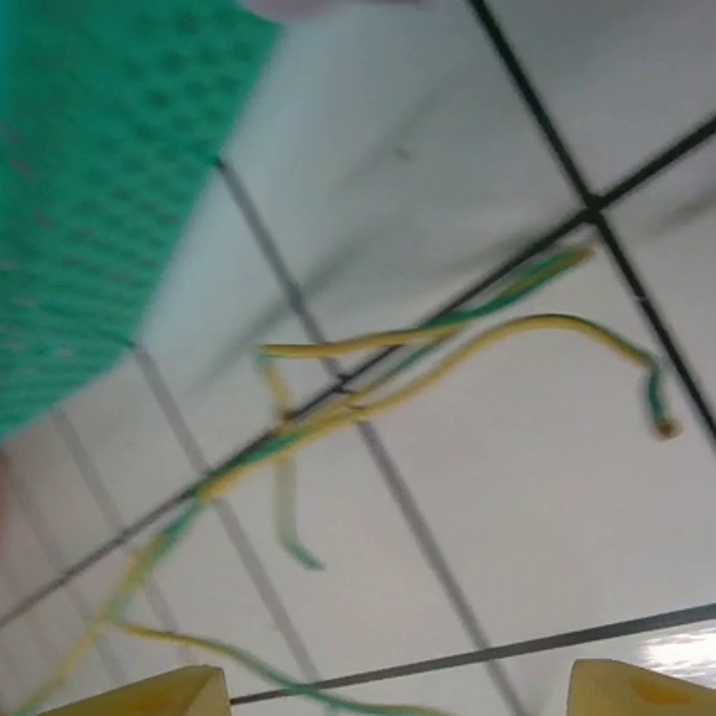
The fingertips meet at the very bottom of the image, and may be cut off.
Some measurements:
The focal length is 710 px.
How far apart sideways are the gripper tips and the teal basket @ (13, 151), and in what direction? No need to be exact.
Answer:
left: 0.07 meters
wrist camera: gripper needs up or down to point at the teal basket?
Answer:
up
what depth is the teal basket at
No need to be exact.
Answer:
0.13 meters
